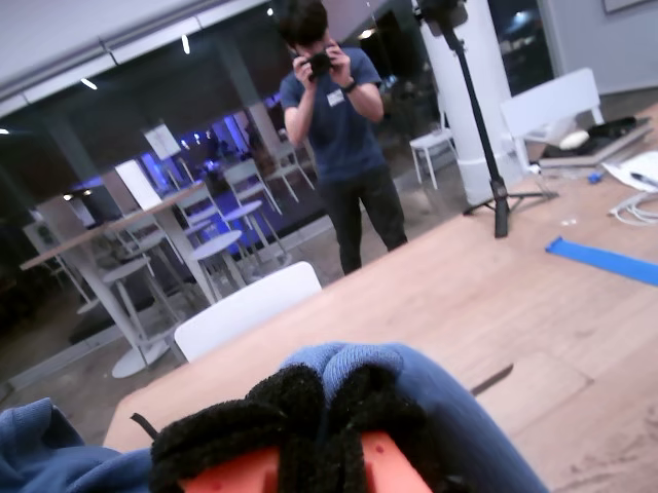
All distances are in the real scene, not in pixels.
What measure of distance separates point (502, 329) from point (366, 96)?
3.715 feet

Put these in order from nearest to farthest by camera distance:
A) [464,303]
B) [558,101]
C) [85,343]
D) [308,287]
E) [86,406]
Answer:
1. [464,303]
2. [308,287]
3. [558,101]
4. [86,406]
5. [85,343]

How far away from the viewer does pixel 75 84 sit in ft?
9.69

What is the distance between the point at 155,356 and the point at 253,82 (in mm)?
2617

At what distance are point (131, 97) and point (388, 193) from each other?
2.59 metres

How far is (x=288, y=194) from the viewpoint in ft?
12.45

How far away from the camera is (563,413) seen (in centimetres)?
42.2

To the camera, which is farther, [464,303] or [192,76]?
[192,76]

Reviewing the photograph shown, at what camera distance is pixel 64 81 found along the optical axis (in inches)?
110.06

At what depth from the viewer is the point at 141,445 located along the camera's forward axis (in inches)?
28.04

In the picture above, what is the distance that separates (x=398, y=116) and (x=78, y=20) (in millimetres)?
3058

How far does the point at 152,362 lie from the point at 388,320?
240.8 cm

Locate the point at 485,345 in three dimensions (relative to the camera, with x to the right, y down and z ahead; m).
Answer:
(0.302, 0.162, 0.569)

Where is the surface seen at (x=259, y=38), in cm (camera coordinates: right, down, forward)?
(-38.1, -194.9, 329.1)

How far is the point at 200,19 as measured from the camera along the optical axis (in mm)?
2906

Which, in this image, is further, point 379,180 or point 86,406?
point 86,406

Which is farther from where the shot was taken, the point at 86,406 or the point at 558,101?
the point at 86,406

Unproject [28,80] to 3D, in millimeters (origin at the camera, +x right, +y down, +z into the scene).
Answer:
(-2089, -1270, 2660)

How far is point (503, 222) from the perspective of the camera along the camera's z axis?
33.69 inches

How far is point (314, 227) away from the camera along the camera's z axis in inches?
153.11

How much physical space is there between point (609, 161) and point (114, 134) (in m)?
3.45

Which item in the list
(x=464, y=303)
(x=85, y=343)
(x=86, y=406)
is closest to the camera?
(x=464, y=303)

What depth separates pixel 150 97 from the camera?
316.2cm
